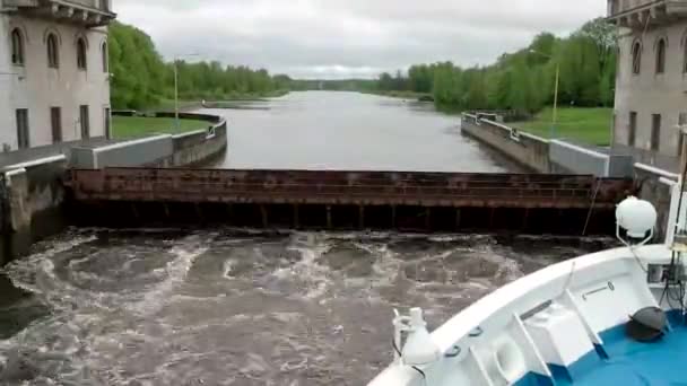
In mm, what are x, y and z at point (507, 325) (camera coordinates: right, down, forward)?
(1114, 900, 4805)

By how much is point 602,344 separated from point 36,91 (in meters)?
24.0

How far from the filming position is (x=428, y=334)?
376 cm

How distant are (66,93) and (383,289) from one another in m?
17.9

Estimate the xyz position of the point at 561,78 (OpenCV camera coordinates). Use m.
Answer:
(24.18, -12.75, 78.81)

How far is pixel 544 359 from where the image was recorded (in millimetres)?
4719

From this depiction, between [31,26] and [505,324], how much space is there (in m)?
23.9

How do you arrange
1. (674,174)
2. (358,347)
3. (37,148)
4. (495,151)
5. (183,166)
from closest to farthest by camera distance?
(358,347) → (674,174) → (37,148) → (183,166) → (495,151)

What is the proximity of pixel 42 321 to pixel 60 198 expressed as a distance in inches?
319

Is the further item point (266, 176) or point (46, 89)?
point (46, 89)

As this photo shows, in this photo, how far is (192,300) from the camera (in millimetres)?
14055

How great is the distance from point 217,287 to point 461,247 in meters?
6.94

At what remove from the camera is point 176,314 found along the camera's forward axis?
13273 mm

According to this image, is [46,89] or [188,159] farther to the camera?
[188,159]

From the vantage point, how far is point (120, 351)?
448 inches

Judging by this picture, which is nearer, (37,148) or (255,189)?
(255,189)

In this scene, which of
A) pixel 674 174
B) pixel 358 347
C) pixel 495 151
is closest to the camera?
pixel 358 347

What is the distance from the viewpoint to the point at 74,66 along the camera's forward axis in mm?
28281

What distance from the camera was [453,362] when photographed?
4250 mm

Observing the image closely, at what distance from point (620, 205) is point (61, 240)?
1663cm

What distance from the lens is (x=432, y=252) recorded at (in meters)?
18.3

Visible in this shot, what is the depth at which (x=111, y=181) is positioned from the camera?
795 inches

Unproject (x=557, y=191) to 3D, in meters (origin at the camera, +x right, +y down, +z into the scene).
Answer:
(5.98, -0.05, 19.78)
